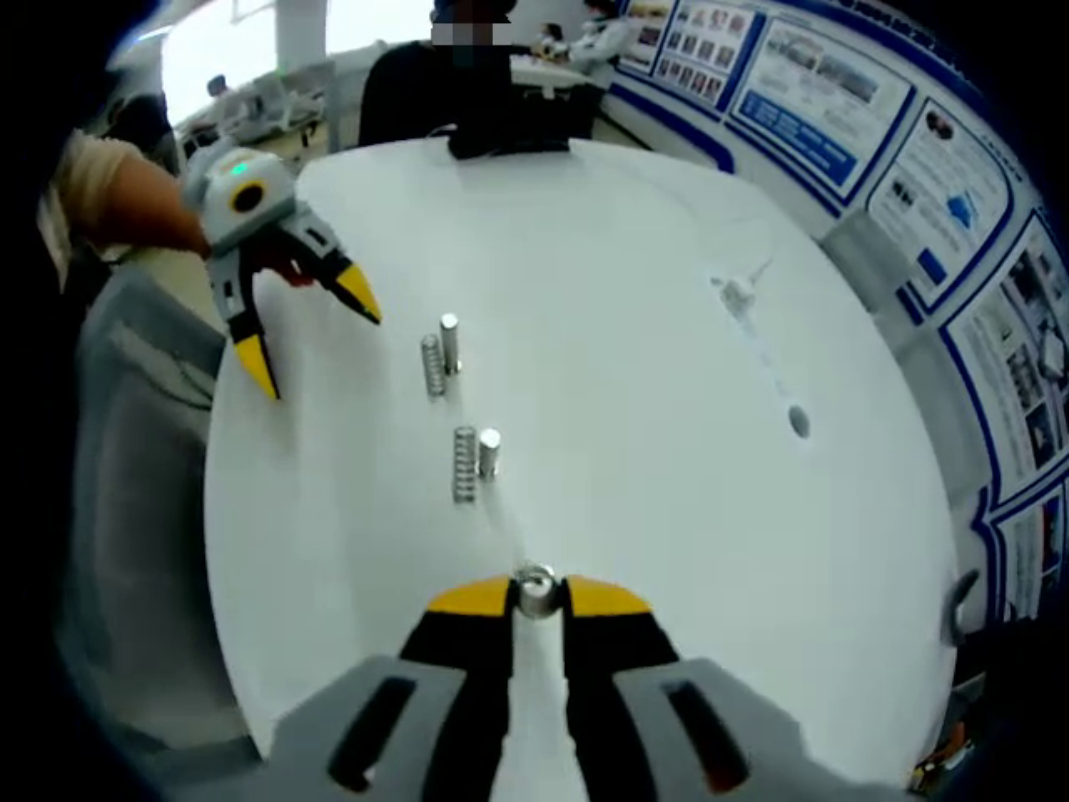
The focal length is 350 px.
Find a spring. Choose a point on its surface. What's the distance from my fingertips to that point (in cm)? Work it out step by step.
Where the fingertips would meet: at (551, 572), depth ≈ 12.5 cm
Spring: at (465, 458), depth ≈ 24.5 cm
Forward = object depth − fingertip depth = 24.5 − 12.5 = 12.0 cm
Right of the fingertips ≈ -5.8 cm
Down from the fingertips ≈ -2.9 cm
Straight-line distance = √(forward² + right² + down²) = √(12.0² + (-5.8)² + (-2.9)²) = 13.6 cm
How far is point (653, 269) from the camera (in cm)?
39.0
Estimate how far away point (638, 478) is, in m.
0.262
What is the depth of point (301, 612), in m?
0.171
